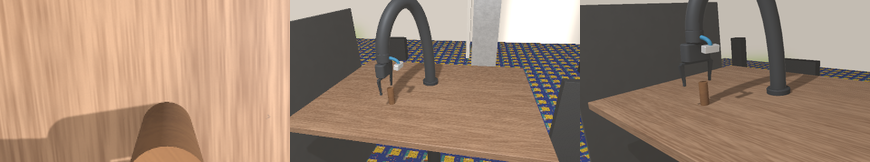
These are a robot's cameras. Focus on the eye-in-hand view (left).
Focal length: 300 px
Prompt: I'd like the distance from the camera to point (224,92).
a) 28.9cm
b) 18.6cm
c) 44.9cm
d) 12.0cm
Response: b

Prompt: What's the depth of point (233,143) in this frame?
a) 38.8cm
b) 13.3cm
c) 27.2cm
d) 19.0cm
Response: d

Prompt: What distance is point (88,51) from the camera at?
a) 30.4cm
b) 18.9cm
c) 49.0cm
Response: b

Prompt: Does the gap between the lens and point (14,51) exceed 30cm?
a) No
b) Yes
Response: a

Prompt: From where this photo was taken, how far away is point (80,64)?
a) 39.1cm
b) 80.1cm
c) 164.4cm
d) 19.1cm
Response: d

